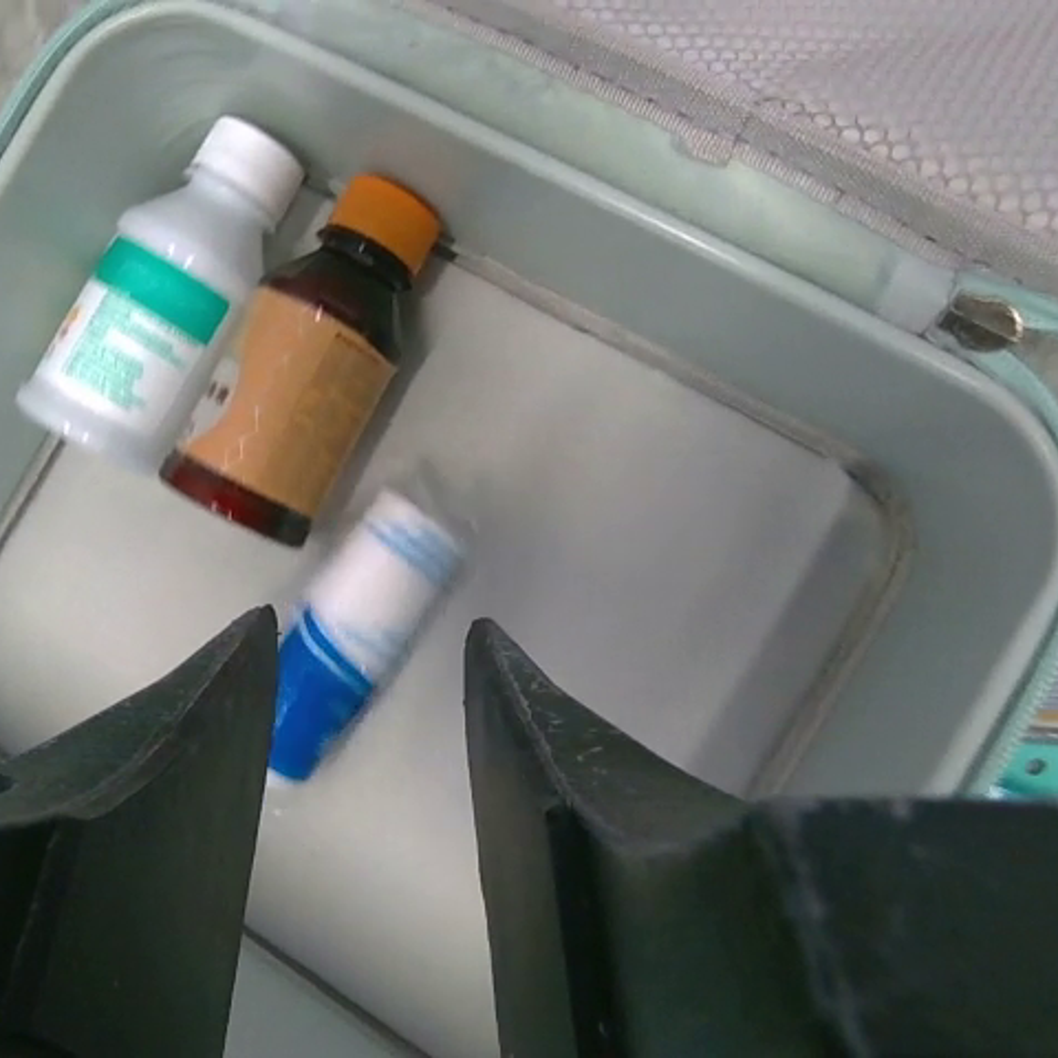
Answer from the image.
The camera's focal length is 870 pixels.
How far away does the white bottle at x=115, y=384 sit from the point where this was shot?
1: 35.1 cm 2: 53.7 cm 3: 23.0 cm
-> 3
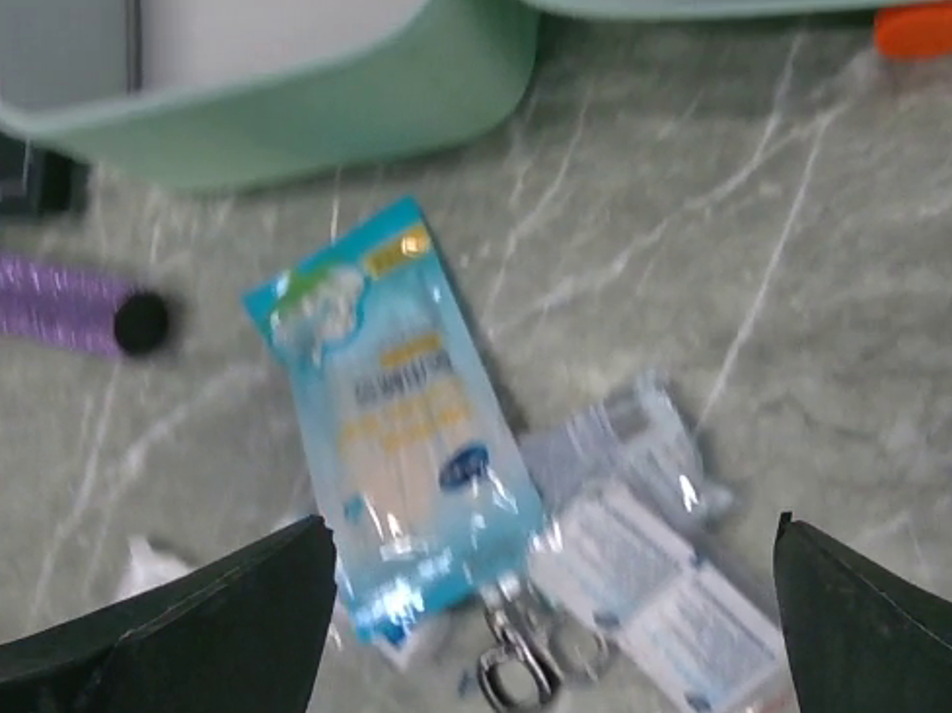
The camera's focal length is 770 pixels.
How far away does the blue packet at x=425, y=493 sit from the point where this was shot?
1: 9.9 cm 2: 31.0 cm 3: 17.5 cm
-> 2
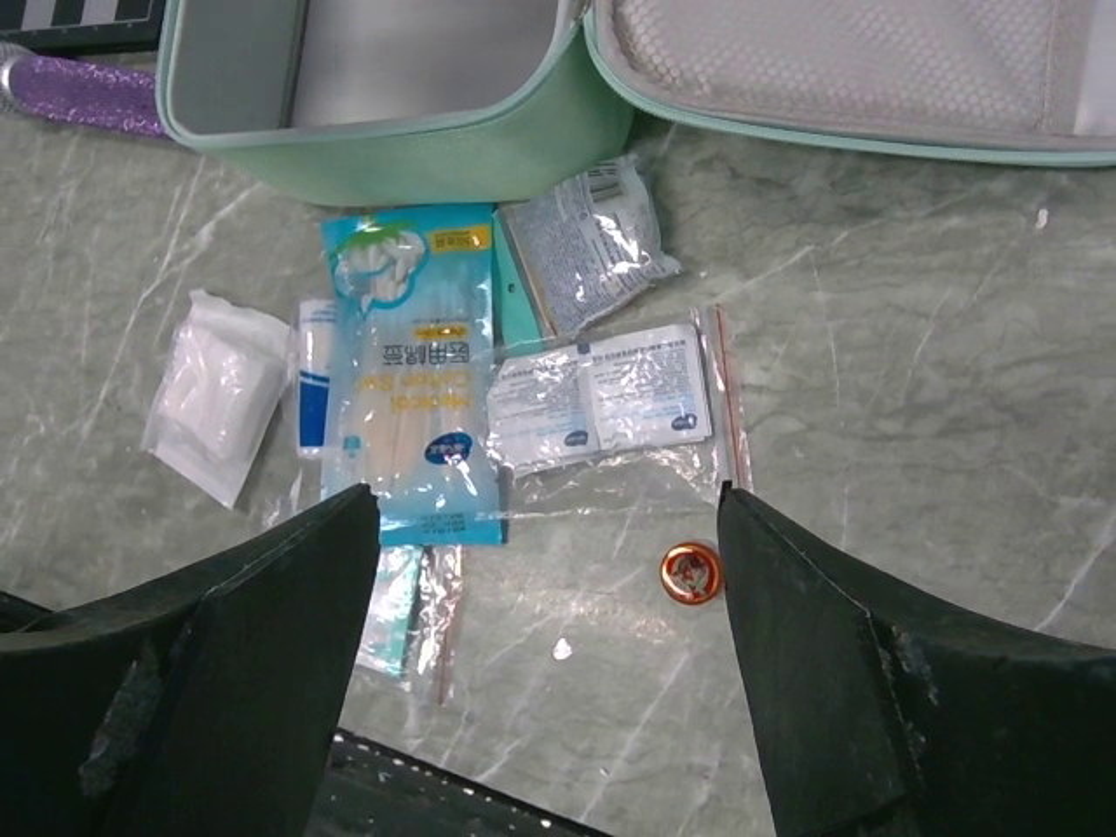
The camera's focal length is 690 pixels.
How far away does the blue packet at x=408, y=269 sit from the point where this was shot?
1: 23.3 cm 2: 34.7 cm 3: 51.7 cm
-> 2
